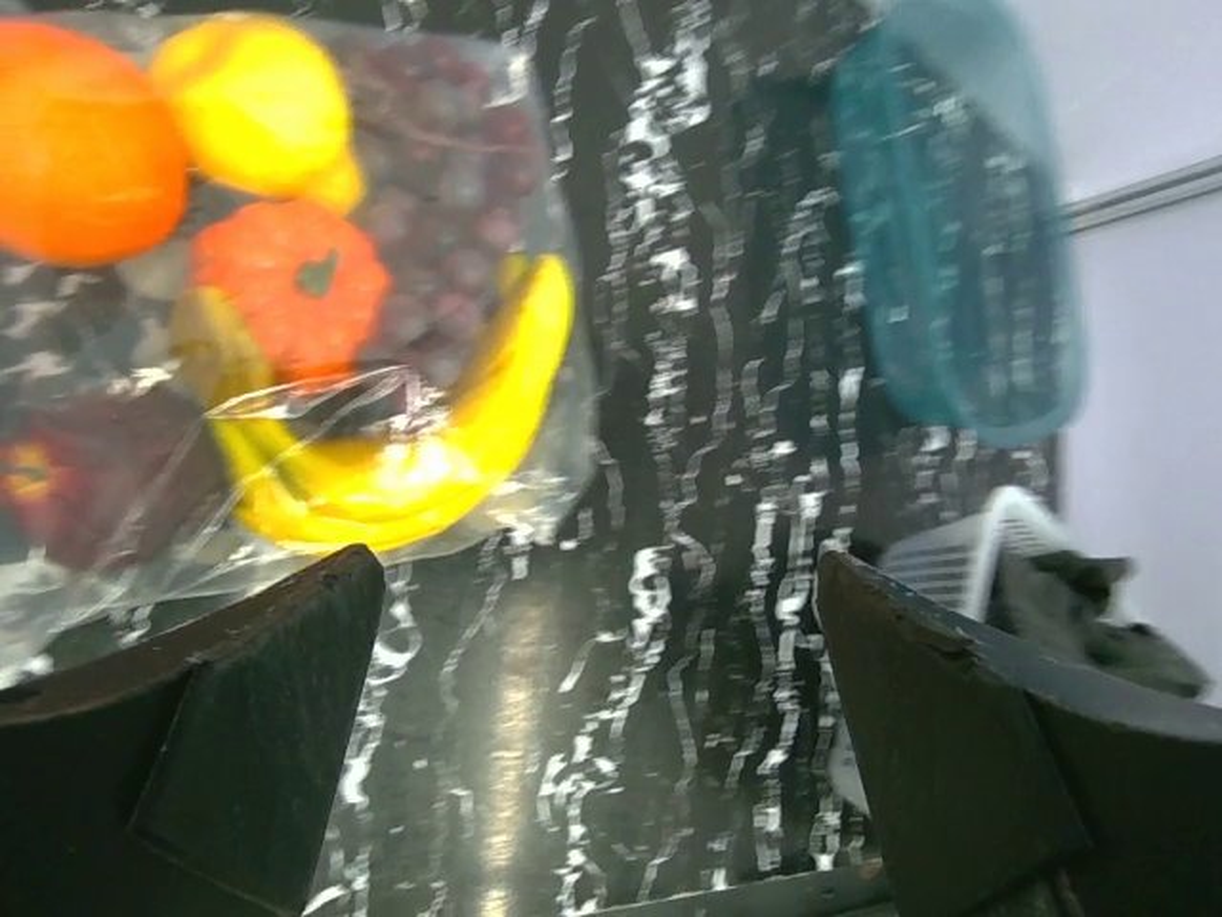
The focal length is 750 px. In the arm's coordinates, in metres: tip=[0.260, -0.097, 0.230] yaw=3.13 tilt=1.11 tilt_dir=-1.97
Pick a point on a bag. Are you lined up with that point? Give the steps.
Bag: pixel (294, 335)
Going straight down, the gripper lands at: (299, 552)
Gap right in the image ≈ -0.022 m
Gap up in the image ≈ 0.080 m
Image right, in the arm's axes = (cos(yaw), sin(yaw)) = (cos(3.13), sin(3.13)) = (-1.000, 0.012)
Image up, in the arm's axes = (-sin(yaw), cos(yaw)) = (-0.012, -1.000)
Move = gap right × image right + gap up × image up = -0.022 × (-1.000, 0.012) + 0.080 × (-0.012, -1.000) = (0.021, -0.080) m
New position = tip + move = (0.260, -0.097) + (0.021, -0.080) = (0.281, -0.177) m
Distance to move = √(0.021² + (-0.080)²) = 0.083 m
Lined up (within 0.02 m)? 0.083 ≥ 0.02, so no
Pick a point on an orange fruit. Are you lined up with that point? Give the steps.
Orange fruit: pixel (90, 142)
Going straight down, the gripper lands at: (299, 552)
Gap right in the image ≈ -0.089 m
Gap up in the image ≈ 0.127 m
Image right, in the arm's axes = (cos(yaw), sin(yaw)) = (cos(3.13), sin(3.13)) = (-1.000, 0.012)
Image up, in the arm's axes = (-sin(yaw), cos(yaw)) = (-0.012, -1.000)
Move = gap right × image right + gap up × image up = -0.089 × (-1.000, 0.012) + 0.127 × (-0.012, -1.000) = (0.087, -0.128) m
New position = tip + move = (0.260, -0.097) + (0.087, -0.128) = (0.347, -0.225) m
Distance to move = √(0.087² + (-0.128)²) = 0.155 m
Lined up (within 0.02 m)? 0.155 ≥ 0.02, so no
